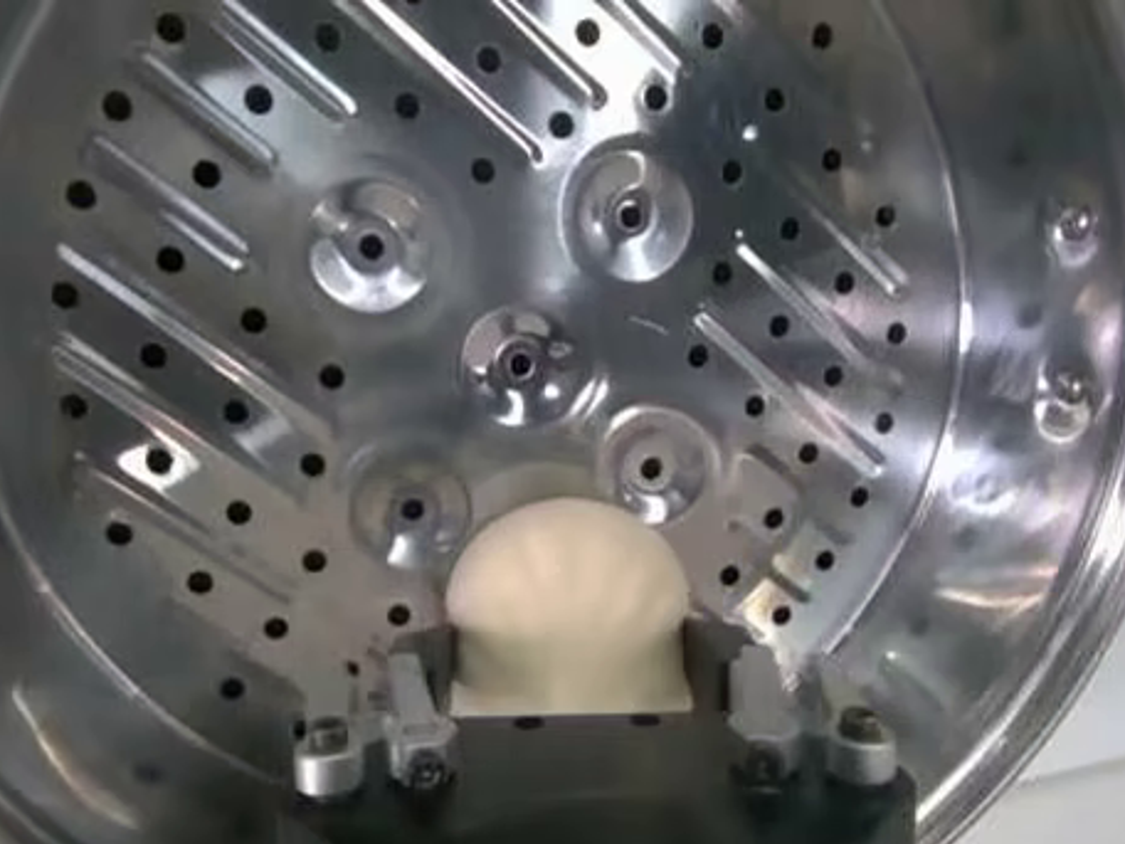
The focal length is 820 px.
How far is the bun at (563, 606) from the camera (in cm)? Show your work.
Actual size ≈ 6.9 cm
Endpoints: (447, 609), (689, 604)
Size in the image = √((689 − 447)² + (609 − 604)²) = 242 px
Distance = focal length × actual size ÷ size in the image = 820 × 6.9 ÷ 242 = 23.4 cm
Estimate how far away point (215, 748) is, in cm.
22.4
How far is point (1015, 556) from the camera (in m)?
0.226
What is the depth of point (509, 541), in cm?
23.4
